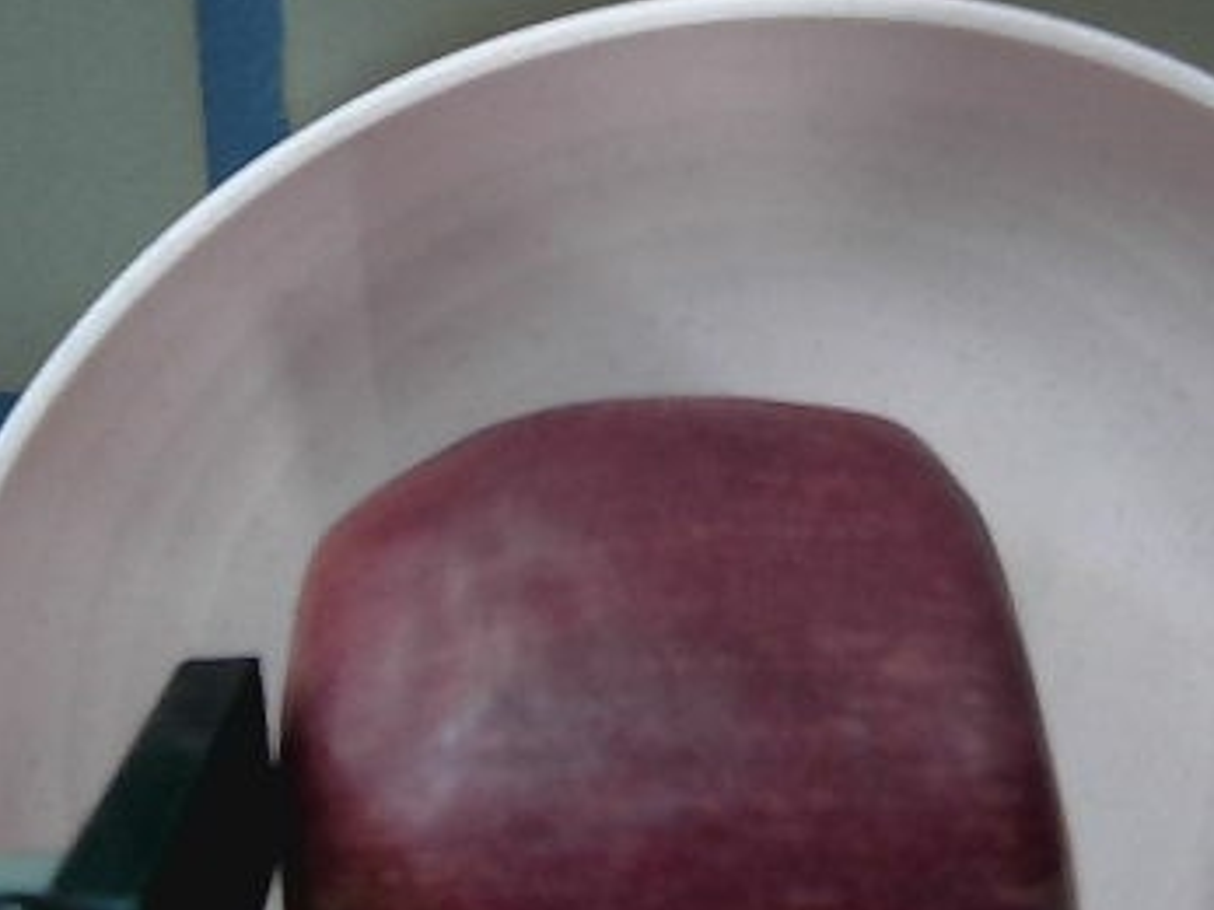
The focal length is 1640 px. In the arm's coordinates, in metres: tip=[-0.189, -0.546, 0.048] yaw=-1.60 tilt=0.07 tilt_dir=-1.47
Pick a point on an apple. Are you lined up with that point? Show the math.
Apple: at (683, 845)
Going straight down, the gripper lands at: (755, 702)
Error right in the picture ≈ -0.009 m
Error up in the picture ≈ 0.005 m, after correcting for the viewing angle (in raw pixels, the point is below the landing spot)
Picture right, in the arm's axes = (cos(yaw), sin(yaw)) = (cos(-1.60), sin(-1.60)) = (-0.029, -1.000)
Picture up, in the arm's axes = (-sin(yaw), cos(yaw)) = (1.000, -0.029)
Move = error right × picture right + error up × picture up = -0.009 × (-0.029, -1.000) + 0.005 × (1.000, -0.029) = (0.005, 0.009) m
Goal = tip + move = (-0.189, -0.546) + (0.005, 0.009) = (-0.184, -0.537) m
Length of the move = √(0.005² + 0.009²) = 0.010 m
Lined up (within 0.02 m)? 0.010 < 0.02, so yes
